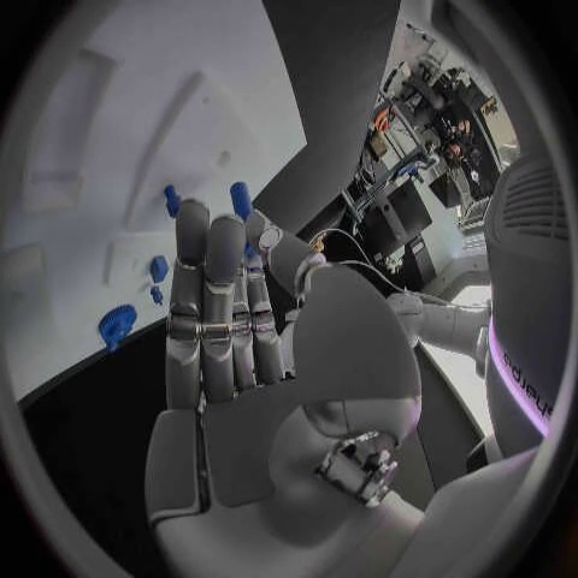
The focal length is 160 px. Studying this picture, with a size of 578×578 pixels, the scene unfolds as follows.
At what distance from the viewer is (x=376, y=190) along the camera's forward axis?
0.93 meters

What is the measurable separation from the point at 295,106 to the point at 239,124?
62 mm

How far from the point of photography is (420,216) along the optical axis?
0.84 meters

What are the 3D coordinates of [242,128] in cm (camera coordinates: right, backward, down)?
(-3.4, -10.8, -10.7)

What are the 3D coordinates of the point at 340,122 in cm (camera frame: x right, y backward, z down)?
(8.6, -18.8, -20.2)

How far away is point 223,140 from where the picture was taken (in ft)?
0.34

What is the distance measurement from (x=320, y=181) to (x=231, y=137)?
0.959 feet

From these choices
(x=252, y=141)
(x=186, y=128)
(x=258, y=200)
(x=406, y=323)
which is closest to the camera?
(x=186, y=128)

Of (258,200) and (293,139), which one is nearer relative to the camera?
(293,139)

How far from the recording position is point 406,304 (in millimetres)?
331

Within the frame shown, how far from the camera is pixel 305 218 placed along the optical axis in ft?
1.78

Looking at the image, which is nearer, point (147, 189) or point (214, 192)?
point (147, 189)

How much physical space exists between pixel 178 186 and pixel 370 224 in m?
1.29

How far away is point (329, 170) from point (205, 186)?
0.29 meters

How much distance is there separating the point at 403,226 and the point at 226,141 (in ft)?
4.07

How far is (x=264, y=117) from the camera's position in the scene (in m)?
0.11

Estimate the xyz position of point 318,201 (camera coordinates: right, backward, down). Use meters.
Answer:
(0.110, -0.480, -0.220)

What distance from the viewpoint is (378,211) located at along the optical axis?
1.02 m

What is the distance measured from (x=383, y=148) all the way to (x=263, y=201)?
4.068 feet

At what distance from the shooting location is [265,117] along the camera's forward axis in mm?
112

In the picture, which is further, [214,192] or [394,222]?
[394,222]

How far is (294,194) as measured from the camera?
1.034ft

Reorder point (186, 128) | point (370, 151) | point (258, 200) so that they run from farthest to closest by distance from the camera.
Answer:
point (370, 151) → point (258, 200) → point (186, 128)
